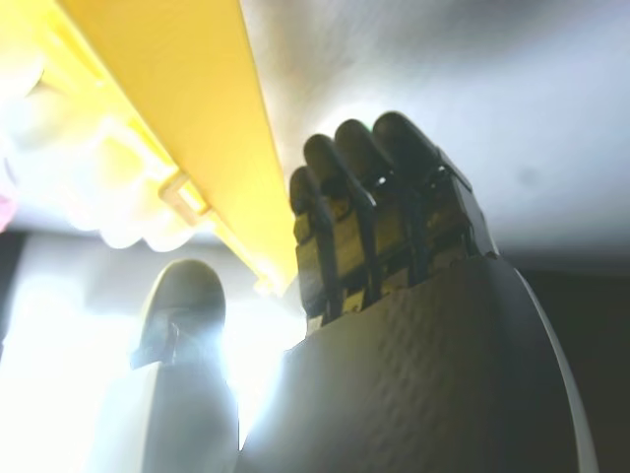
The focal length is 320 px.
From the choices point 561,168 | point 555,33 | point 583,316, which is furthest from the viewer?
point 583,316

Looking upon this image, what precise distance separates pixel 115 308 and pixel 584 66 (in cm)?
48.0

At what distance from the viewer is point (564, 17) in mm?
113

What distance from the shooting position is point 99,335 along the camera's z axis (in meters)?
0.383

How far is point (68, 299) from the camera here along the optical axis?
393mm

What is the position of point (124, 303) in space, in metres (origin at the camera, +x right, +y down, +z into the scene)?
(-0.259, 0.071, 0.393)

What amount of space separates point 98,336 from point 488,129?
1.501 ft

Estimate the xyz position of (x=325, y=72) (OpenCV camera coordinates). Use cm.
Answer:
(-0.4, -8.2, 15.1)

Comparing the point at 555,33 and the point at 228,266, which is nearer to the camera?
the point at 555,33

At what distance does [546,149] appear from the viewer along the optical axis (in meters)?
0.178

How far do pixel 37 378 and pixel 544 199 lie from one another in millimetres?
563

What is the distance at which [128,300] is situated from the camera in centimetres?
39.4

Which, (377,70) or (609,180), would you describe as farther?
(609,180)

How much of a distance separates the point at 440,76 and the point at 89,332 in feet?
1.504

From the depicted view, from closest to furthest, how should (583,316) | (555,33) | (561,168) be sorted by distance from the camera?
1. (555,33)
2. (561,168)
3. (583,316)

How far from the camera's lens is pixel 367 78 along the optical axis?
0.494 ft

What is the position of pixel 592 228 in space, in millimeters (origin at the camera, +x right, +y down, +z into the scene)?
(209, -14, 256)

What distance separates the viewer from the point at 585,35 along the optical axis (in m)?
0.117

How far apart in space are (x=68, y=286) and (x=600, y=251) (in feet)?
1.958

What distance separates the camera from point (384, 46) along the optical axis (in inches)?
5.28

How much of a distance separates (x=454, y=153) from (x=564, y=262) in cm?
23.9

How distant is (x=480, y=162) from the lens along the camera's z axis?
0.196 m

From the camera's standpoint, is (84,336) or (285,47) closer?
(285,47)
